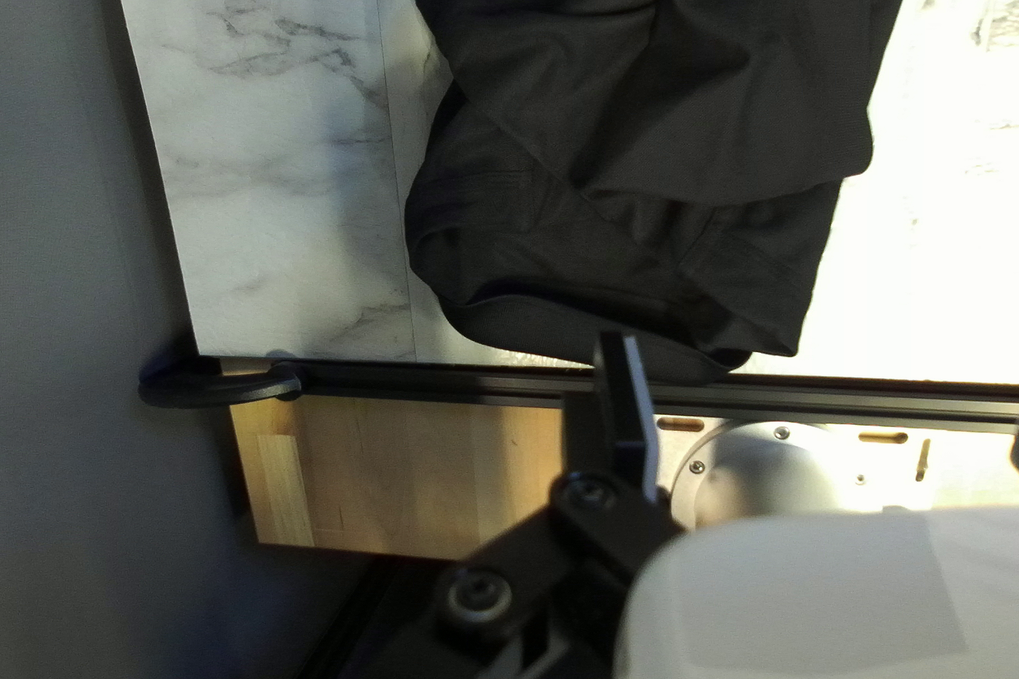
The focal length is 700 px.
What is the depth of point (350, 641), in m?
0.778
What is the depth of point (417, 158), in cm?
40.2
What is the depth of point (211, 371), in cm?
48.1
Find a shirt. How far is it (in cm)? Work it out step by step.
Position in the image: (637, 155)
Endpoints: (412, 189), (839, 189)
Size in the image = 839 - 412 = 427 px
Physical size ~ 21.5 cm
Depth = focal length * physical size / size in the image = 700 * 21.5 / 427 = 35.2 cm
